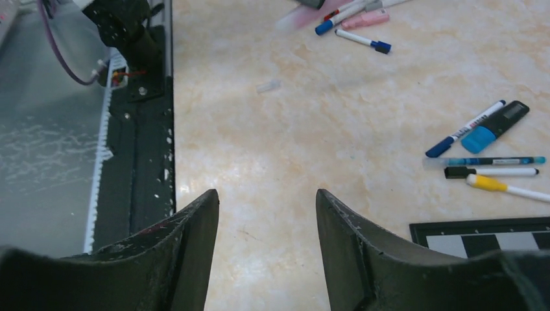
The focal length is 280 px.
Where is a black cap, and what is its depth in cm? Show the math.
Pixel: (455, 172)
Edges: (444, 172), (475, 172)
Apparent size = 475 − 444 = 31 px
Real size ≈ 3.8 cm
Depth = focal length × real size ÷ apparent size = 280 × 3.8 ÷ 31 = 34.3 cm
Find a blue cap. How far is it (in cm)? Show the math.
Pixel: (480, 138)
Edges: (468, 149), (489, 130)
Apparent size = √((489 − 468)² + (149 − 130)²) = 28 px
Real size ≈ 3.6 cm
Depth = focal length × real size ÷ apparent size = 280 × 3.6 ÷ 28 = 36.0 cm
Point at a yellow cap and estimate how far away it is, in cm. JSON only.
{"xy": [480, 181], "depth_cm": 34.0}
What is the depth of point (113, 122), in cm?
48.3
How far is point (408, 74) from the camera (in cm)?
44.5
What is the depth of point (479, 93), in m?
0.410
